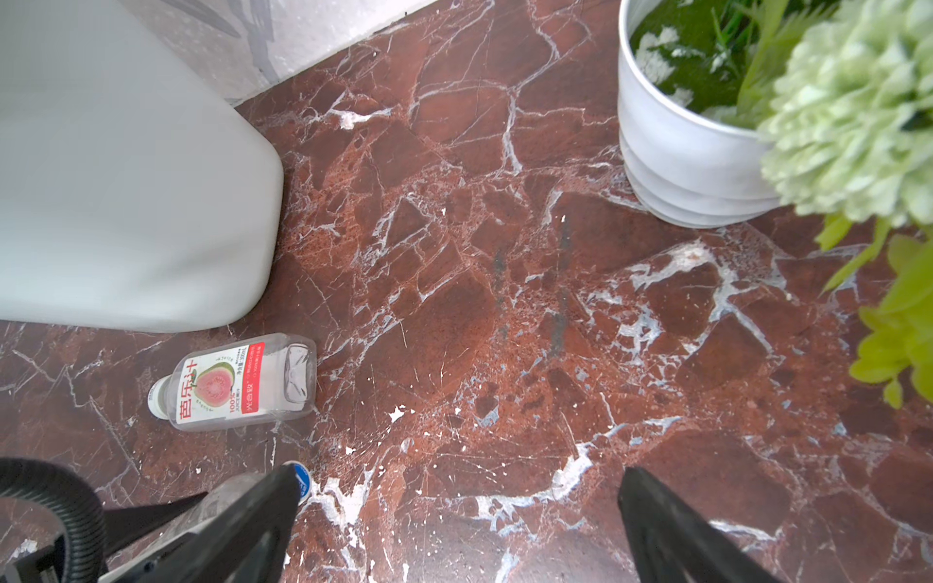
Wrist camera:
If the gripper moved right, as seen from its wrist camera, would that carry it toward the guava-label bottle at (241, 383)?
=> no
If I flick the white flower pot at (691, 159) sideways toward whichever left-or-right border of the image is farthest, does it go left or right?
=> left
